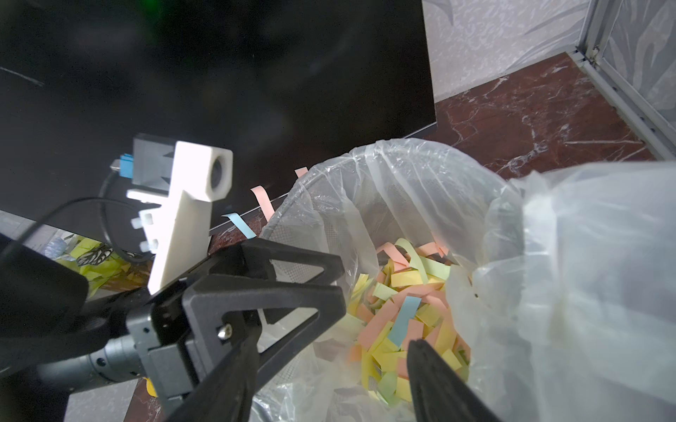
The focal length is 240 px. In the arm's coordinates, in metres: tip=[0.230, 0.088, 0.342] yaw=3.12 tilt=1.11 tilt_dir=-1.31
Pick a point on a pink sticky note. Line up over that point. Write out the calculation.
Pink sticky note: at (263, 200)
Going straight down, the gripper lands at: (445, 370)
Gap right in the picture ≈ -0.206 m
Gap up in the picture ≈ 0.220 m
Picture right, in the arm's axes = (cos(yaw), sin(yaw)) = (cos(3.12), sin(3.12)) = (-1.000, 0.022)
Picture up, in the arm's axes = (-sin(yaw), cos(yaw)) = (-0.022, -1.000)
Move = gap right × picture right + gap up × picture up = -0.206 × (-1.000, 0.022) + 0.220 × (-0.022, -1.000) = (0.201, -0.225) m
New position = tip + move = (0.230, 0.088) + (0.201, -0.225) = (0.431, -0.137) m
Length of the move = √(0.201² + (-0.225)²) = 0.302 m
Lined up before the move (within 0.02 m)? 0.302 ≥ 0.02, so no
